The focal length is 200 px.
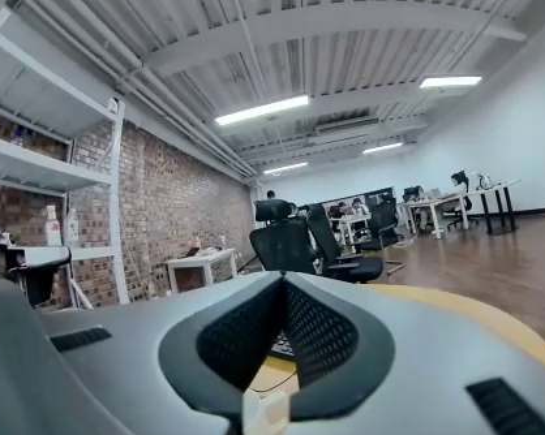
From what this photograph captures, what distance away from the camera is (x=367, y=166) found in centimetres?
399.4

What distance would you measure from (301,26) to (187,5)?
1.03 meters

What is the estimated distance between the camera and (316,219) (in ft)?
6.21

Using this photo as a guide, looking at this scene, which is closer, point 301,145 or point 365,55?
point 365,55

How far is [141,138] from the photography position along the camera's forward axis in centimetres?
194.9

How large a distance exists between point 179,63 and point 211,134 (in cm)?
134.0

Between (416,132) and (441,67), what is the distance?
1.90 m

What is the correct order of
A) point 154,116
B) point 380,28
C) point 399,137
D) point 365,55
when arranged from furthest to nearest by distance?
point 399,137 → point 154,116 → point 365,55 → point 380,28

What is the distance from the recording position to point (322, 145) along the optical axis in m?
3.92

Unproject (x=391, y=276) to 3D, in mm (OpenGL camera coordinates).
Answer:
(1485, -810, -2273)

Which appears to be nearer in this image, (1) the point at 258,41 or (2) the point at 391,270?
(1) the point at 258,41

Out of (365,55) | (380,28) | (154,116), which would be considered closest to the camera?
(380,28)

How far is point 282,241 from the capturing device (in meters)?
1.44

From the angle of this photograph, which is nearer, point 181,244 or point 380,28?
point 380,28

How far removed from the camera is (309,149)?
13.191 feet

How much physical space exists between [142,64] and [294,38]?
1448mm

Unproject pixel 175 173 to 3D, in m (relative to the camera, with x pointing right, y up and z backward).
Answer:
(-1.348, 0.559, -2.559)

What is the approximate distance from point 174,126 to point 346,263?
9.103 feet

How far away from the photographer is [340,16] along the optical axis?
112.2 cm

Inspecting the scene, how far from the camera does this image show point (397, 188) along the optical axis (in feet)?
12.71

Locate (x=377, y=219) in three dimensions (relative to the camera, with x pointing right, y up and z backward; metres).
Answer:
(1.450, -0.068, -2.545)

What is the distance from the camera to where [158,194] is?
2227mm

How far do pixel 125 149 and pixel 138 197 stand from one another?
0.52m
